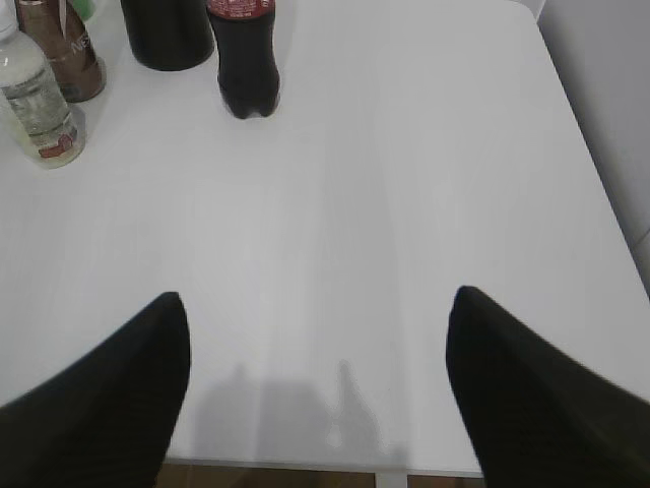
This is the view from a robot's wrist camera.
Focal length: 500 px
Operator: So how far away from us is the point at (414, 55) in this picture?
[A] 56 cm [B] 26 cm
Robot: [A] 56 cm
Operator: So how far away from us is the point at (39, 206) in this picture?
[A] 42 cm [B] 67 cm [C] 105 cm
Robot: [A] 42 cm
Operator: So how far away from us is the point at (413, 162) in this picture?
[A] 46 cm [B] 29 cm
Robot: [A] 46 cm
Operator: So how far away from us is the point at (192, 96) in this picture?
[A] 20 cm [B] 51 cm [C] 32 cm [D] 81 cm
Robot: [B] 51 cm
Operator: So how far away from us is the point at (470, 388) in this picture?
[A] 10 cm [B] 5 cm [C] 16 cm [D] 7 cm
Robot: [A] 10 cm
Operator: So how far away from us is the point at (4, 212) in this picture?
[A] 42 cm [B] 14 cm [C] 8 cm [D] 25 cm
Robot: [A] 42 cm
